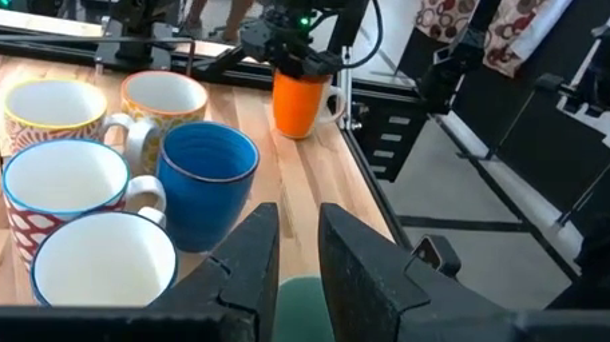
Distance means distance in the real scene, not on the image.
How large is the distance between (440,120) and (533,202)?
0.837 meters

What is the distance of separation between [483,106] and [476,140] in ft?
0.760

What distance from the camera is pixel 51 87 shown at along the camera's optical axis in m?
0.380

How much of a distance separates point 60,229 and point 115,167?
0.073 meters

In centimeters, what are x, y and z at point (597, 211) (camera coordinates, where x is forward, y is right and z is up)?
(230.7, 144.8, -19.9)

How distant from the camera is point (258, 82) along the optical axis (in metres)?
0.809

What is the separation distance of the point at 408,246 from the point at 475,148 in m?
2.529

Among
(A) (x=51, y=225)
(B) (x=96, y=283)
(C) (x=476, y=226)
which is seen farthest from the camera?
(C) (x=476, y=226)

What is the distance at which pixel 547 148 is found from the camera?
8.281ft

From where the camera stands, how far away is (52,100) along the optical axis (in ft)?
1.201

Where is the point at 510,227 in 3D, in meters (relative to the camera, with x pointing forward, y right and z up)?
(2.331, 1.039, -0.286)

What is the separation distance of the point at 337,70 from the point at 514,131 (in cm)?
240.3

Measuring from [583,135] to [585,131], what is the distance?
2.1cm

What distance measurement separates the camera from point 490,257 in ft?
6.849

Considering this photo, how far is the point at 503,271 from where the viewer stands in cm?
202.8

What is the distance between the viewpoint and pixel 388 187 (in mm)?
2300

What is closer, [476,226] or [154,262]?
[154,262]

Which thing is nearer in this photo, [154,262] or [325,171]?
[154,262]

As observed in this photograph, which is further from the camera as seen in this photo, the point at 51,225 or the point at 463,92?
the point at 463,92

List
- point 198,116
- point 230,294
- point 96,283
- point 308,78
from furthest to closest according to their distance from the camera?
point 308,78 > point 198,116 > point 96,283 > point 230,294

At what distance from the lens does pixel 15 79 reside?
619 mm

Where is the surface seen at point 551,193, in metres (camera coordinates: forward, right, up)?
(2.540, 1.358, -0.118)

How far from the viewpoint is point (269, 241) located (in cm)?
8.3
